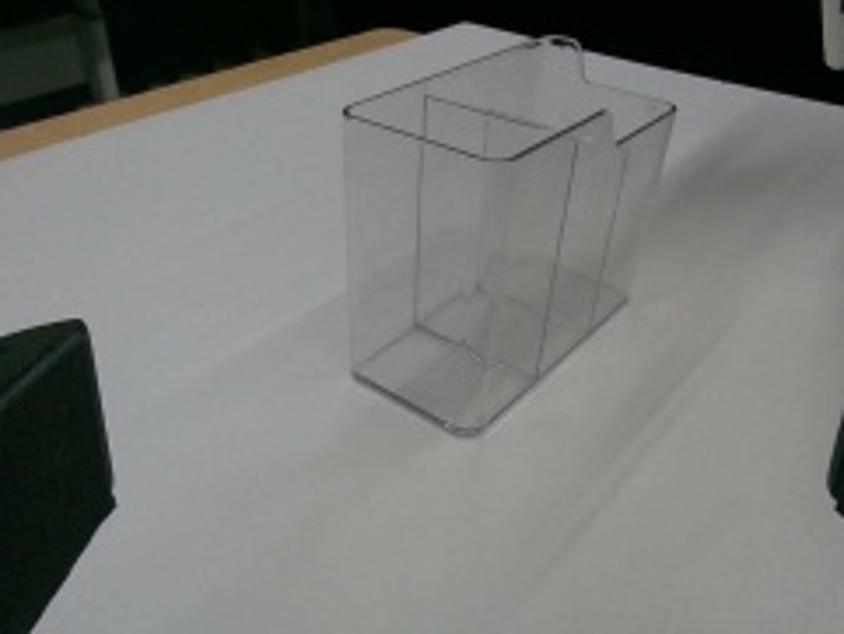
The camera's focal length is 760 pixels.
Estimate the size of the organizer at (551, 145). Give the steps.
Physical span ≈ 13.8 cm
Edge pixels: (509, 50), (509, 408)
Span in the image = 408 − 50 = 358 px
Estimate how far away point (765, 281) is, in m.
0.360
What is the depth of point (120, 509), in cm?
24.1
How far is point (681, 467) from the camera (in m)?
0.261
